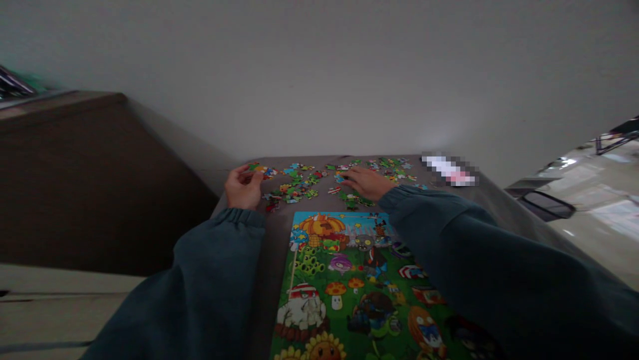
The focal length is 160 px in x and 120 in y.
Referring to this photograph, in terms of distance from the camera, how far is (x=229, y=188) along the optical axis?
11.60 inches

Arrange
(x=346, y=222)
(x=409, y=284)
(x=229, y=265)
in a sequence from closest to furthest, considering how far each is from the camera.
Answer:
(x=229, y=265) < (x=409, y=284) < (x=346, y=222)

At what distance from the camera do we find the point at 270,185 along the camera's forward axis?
40.2 centimetres

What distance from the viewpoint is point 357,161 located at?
498 millimetres

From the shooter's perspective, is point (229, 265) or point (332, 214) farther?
point (332, 214)

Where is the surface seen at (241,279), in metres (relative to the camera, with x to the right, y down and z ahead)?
(-0.101, 0.161, 0.195)

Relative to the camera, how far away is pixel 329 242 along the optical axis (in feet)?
0.948

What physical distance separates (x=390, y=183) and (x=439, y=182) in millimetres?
235

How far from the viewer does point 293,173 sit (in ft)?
1.441

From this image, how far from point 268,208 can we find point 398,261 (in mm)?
275

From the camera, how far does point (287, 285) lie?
0.768ft

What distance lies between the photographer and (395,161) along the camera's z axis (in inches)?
19.87

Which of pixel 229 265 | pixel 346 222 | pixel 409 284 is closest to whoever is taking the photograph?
pixel 229 265

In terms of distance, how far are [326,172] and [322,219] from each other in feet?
0.585

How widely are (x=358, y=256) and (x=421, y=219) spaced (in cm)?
13.4

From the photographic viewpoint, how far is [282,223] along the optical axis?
0.318m

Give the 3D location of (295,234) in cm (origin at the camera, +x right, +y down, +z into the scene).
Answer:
(-5.3, 13.3, 29.9)

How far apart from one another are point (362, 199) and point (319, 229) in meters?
0.138

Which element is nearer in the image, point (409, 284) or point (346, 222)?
point (409, 284)

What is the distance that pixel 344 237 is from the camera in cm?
29.9

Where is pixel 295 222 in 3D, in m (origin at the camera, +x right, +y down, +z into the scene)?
(-0.057, 0.111, 0.320)

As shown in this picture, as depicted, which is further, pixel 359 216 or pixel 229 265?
pixel 359 216

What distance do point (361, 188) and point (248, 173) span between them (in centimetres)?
24.2
